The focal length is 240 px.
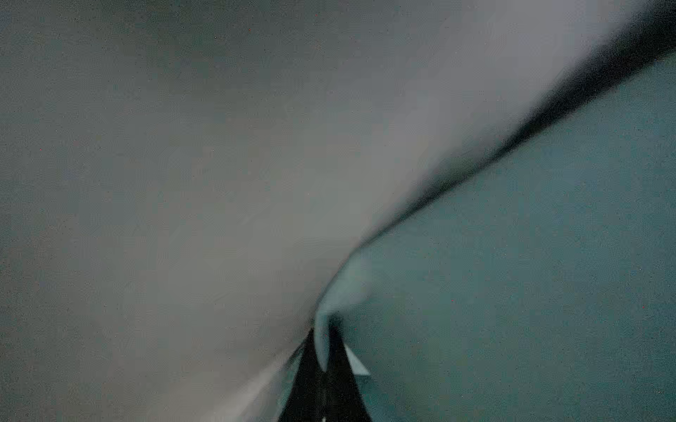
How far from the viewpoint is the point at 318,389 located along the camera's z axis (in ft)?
0.215

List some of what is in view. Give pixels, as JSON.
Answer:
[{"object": "thin teal sheet", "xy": [530, 256]}, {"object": "student bag", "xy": [183, 183]}]

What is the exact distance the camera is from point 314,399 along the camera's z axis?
0.061 metres

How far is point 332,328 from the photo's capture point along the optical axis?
0.091 meters

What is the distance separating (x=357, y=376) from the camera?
0.103 meters
